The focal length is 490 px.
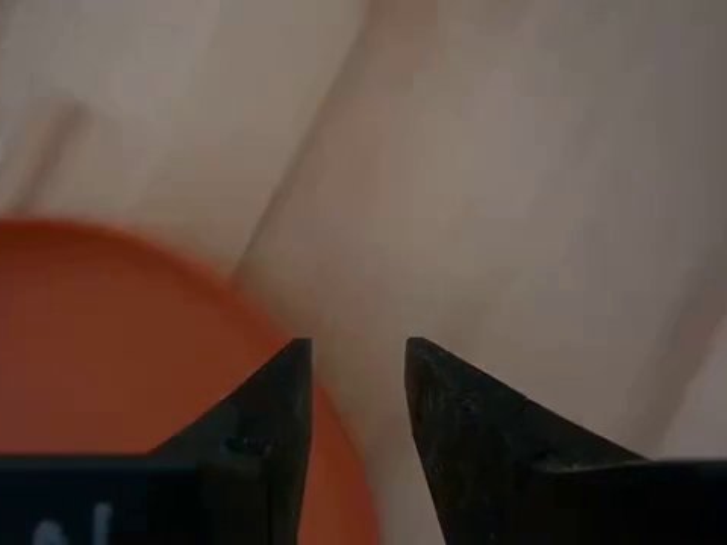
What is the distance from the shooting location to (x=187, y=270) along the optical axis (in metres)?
0.157

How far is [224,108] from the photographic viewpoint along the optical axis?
15.8 cm

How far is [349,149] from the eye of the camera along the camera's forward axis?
15.9cm

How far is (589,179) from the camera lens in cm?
16.2

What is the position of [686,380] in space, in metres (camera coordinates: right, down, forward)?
(0.102, 0.034, 0.164)

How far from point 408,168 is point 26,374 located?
14.4 centimetres

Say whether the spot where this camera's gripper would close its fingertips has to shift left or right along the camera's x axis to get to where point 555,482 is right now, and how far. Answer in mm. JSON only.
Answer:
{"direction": "right", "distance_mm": 20}

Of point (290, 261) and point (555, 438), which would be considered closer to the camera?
point (555, 438)

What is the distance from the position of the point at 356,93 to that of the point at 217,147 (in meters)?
0.049

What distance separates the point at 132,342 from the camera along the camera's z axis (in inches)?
6.11

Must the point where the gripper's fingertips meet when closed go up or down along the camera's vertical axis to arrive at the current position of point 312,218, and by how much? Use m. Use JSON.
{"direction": "up", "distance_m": 0.038}

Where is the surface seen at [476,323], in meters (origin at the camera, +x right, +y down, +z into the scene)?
(0.036, 0.016, 0.161)

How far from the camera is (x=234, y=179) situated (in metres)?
0.158

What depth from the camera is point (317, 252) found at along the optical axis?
15.9 cm

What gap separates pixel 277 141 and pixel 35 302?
0.319 feet

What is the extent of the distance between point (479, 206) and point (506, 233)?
0.012 meters

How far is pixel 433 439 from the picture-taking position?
8.9 cm

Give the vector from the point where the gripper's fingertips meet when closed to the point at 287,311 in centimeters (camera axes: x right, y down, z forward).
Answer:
(-2.5, -0.8, 4.9)

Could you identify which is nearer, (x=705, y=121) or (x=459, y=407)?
(x=459, y=407)

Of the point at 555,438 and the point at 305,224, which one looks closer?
the point at 555,438

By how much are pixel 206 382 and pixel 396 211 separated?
83 mm

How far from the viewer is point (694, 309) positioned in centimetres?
16.3

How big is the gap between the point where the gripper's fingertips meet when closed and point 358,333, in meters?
0.050

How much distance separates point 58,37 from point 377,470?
0.590ft

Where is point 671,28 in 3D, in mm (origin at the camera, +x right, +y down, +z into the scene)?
(96, -77, 162)
